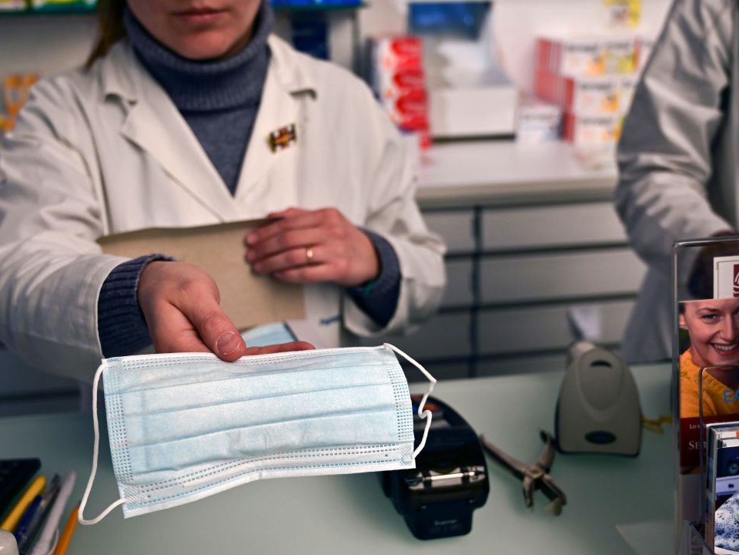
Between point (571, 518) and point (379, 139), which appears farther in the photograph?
point (379, 139)

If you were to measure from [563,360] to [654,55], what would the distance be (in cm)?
144

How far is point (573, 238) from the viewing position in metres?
2.45

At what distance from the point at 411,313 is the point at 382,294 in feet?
0.27

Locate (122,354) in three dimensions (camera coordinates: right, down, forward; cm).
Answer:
(-27, 9, 85)

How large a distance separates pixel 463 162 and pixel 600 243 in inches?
20.3

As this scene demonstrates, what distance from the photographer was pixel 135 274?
77 centimetres

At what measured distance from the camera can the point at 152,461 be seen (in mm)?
596

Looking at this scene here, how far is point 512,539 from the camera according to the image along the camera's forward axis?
0.81 metres

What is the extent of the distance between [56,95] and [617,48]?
2094 mm

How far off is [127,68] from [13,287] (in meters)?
0.44

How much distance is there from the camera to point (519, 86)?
3.05 m

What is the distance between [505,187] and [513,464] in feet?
4.91

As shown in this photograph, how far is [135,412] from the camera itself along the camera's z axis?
1.95 feet

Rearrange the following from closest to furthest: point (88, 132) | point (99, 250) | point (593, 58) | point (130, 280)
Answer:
point (130, 280)
point (99, 250)
point (88, 132)
point (593, 58)

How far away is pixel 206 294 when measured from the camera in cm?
68

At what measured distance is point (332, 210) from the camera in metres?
1.11

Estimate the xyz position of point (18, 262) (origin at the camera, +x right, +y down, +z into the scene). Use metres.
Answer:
(-0.46, -0.02, 1.01)

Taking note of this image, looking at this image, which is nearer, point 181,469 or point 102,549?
point 181,469

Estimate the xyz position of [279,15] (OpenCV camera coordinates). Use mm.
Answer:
(-318, -918, 2714)

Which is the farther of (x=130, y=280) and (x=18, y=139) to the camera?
(x=18, y=139)

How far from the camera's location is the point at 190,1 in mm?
1071

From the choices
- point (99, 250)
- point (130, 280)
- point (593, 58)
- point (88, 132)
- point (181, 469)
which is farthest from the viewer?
point (593, 58)
